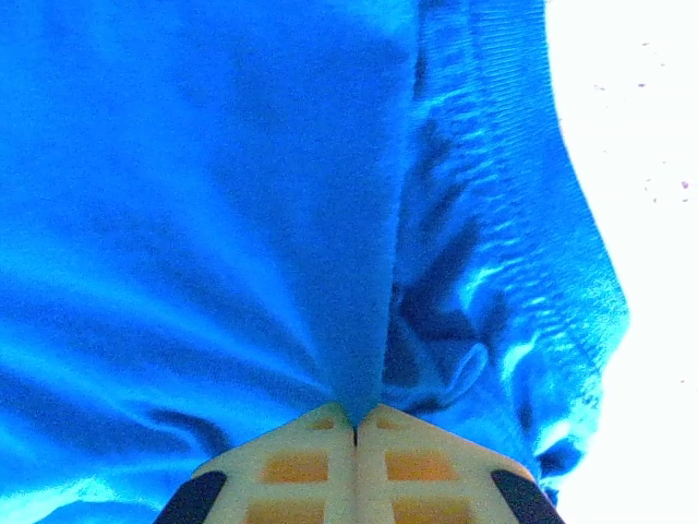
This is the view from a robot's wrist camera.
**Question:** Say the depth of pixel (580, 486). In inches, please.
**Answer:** 5.3 in

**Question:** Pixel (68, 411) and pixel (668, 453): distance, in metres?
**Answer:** 0.179 m

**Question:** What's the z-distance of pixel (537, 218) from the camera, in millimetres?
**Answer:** 98 mm

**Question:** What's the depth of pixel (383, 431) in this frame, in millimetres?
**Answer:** 76 mm

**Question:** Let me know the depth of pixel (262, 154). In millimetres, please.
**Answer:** 101 mm

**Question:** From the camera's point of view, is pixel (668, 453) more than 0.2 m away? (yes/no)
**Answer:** no

